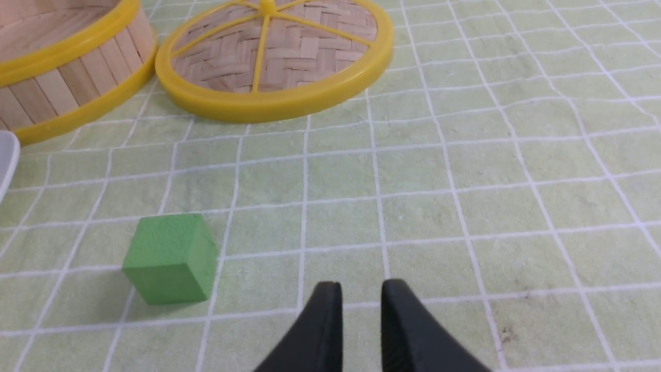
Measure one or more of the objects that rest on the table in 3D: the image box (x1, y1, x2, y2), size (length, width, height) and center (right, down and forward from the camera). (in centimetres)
- green block: [122, 214, 218, 305]; [3.6, 3.4, 3.5]; [-8.4, 4.2, 25.8] cm

